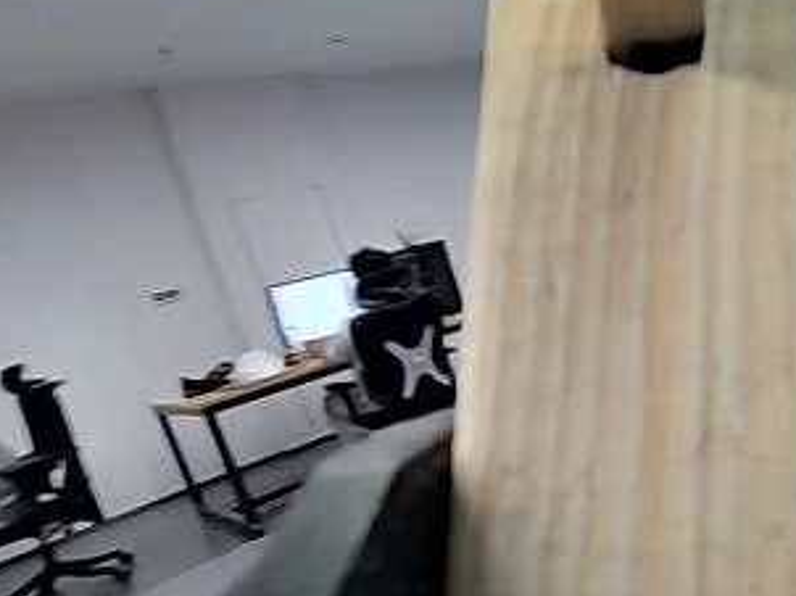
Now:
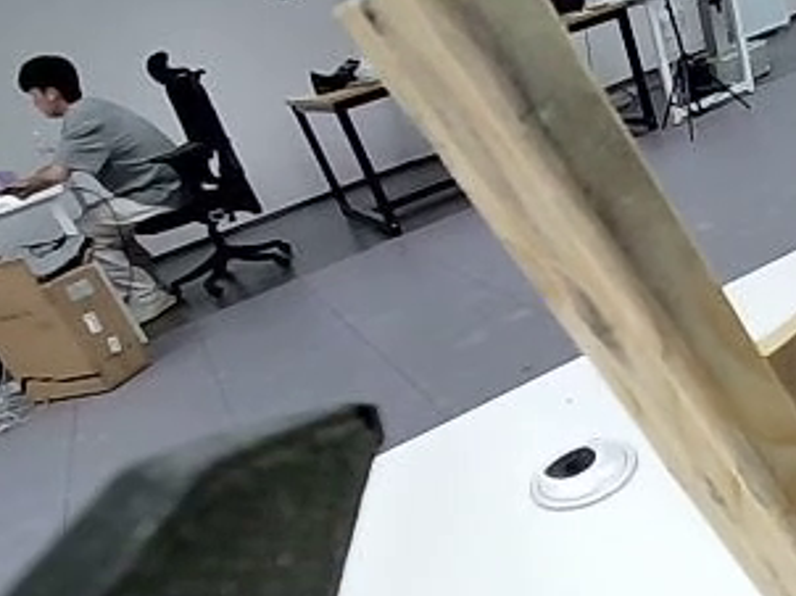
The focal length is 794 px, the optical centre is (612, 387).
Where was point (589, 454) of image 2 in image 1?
out of view
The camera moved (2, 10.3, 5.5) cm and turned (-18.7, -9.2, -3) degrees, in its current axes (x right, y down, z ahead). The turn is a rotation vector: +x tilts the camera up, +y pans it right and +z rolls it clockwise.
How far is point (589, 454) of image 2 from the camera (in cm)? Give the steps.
In image 1: out of view, so can't triangulate
Depth by eye: about 44.5 cm
